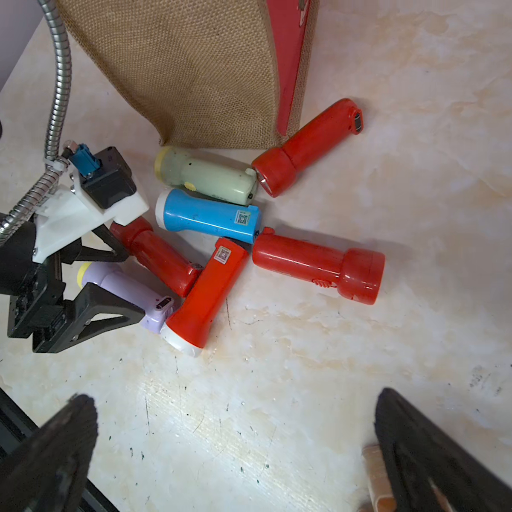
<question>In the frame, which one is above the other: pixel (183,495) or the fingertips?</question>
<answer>The fingertips appear above pixel (183,495) in the frame.</answer>
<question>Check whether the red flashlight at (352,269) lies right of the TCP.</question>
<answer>yes</answer>
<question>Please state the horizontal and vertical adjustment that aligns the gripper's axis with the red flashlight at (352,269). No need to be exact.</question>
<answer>Move 10 centimeters to the right and 4 centimeters down.</answer>
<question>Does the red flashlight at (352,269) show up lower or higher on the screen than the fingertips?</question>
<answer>In the camera image, the red flashlight at (352,269) appears higher than the fingertips.</answer>
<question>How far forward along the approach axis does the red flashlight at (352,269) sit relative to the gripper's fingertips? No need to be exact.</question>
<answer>I'd say 16 centimeters.</answer>
